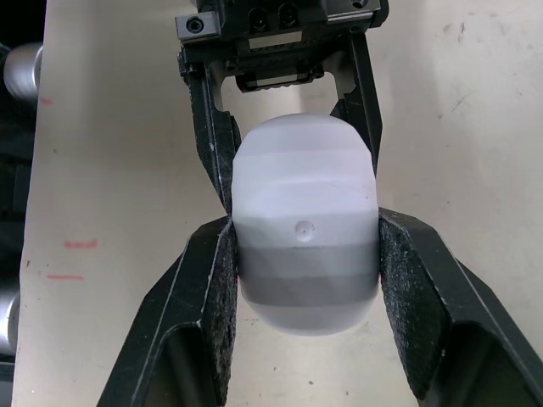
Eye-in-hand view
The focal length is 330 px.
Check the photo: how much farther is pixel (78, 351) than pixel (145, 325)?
12.3 cm

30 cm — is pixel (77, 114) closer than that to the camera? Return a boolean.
true

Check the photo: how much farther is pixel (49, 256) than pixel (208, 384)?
12.6 cm

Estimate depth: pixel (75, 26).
20.7 cm

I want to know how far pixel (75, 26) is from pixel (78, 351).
19.7 cm

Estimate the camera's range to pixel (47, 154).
19.8 cm

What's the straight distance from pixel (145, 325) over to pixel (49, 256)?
16.9 cm

